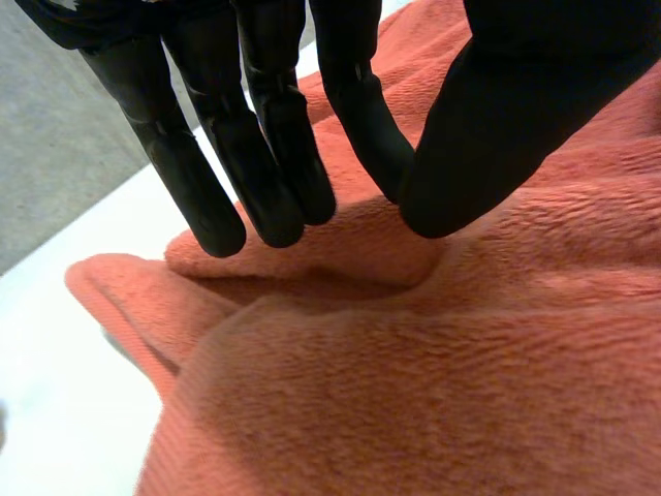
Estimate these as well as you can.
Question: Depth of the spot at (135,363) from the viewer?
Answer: 21.2 centimetres.

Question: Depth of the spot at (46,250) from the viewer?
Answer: 48.3 centimetres.

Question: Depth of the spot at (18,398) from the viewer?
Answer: 24.0 centimetres.

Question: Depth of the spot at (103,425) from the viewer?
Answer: 18.7 centimetres.

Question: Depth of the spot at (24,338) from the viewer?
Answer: 30.6 centimetres.

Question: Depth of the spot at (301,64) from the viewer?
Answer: 62.5 centimetres.

